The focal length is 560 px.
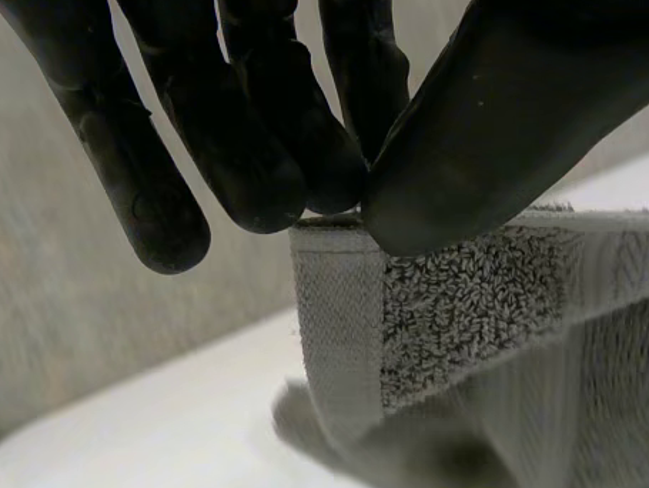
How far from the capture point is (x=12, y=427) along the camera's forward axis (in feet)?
2.021

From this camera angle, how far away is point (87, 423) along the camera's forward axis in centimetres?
55.8

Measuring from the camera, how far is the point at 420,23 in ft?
2.283

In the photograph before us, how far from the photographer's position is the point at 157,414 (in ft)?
1.681

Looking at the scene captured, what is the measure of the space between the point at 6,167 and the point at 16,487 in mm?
316

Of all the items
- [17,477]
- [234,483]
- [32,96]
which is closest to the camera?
[234,483]

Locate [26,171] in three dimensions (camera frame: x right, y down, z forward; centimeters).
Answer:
(-31.3, -7.6, 59.3)

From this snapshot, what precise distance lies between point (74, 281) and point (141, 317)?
8.2 centimetres

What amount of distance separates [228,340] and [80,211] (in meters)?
0.218

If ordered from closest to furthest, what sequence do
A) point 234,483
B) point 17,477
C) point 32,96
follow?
point 234,483
point 17,477
point 32,96

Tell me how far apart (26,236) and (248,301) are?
25.2 cm

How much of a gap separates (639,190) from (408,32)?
0.345 m

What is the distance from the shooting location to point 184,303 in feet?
2.150

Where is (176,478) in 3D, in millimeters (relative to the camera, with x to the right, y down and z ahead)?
(-105, 166, 390)

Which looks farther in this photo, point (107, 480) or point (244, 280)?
point (244, 280)

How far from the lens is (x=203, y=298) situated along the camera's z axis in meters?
0.661

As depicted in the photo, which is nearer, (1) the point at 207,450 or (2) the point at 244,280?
(1) the point at 207,450

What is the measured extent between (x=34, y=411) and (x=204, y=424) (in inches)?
11.10

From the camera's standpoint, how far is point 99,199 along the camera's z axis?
2.020 ft

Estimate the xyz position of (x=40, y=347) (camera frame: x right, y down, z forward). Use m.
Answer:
(-0.313, 0.114, 0.617)

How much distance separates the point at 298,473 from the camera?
1.143ft

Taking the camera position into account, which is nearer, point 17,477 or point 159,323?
point 17,477

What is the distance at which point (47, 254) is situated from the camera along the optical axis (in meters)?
0.607
